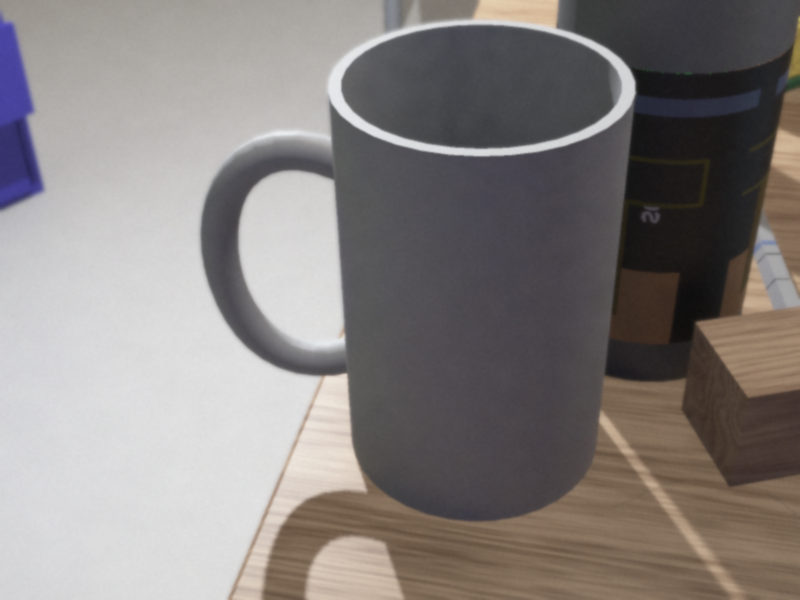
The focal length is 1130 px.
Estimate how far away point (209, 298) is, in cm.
165.5
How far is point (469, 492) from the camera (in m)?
0.30
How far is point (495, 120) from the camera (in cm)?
30.6
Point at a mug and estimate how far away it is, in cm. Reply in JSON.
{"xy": [457, 257], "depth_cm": 25.2}
